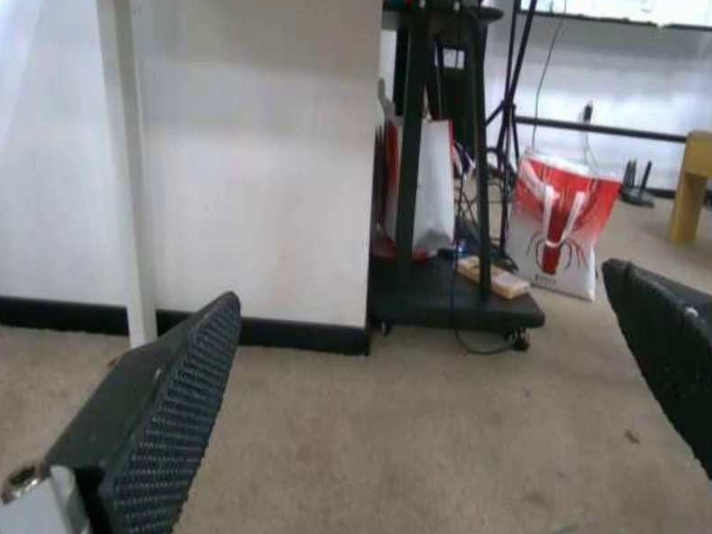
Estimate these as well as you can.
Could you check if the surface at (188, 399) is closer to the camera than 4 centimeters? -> no
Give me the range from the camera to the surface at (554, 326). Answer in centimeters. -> 112.9 centimeters
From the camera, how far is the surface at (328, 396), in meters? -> 0.829 meters
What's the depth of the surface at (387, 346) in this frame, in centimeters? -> 98.3 centimeters
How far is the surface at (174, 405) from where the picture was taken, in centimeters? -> 8.6 centimeters
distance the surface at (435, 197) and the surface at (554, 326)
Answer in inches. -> 16.1 inches
